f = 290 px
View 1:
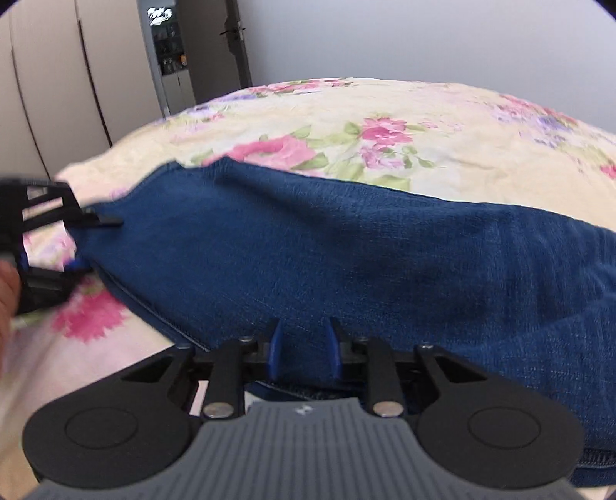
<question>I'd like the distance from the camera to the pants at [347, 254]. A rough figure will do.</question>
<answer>7 inches</answer>
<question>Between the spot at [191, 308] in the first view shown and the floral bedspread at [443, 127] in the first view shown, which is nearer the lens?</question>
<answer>the spot at [191, 308] in the first view shown</answer>
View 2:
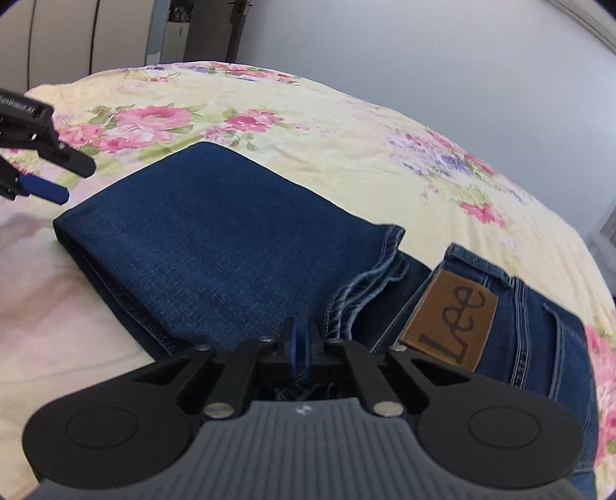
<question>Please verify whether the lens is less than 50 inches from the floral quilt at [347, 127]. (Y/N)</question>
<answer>Y</answer>
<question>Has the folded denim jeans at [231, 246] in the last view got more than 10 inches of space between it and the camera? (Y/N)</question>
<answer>N</answer>
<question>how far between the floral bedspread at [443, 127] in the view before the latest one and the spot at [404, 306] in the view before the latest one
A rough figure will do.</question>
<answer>13 inches</answer>
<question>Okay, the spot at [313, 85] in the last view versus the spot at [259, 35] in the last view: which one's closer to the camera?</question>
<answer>the spot at [313, 85] in the last view</answer>
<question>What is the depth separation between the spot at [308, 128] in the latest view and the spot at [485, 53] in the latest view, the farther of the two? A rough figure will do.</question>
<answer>29 inches</answer>
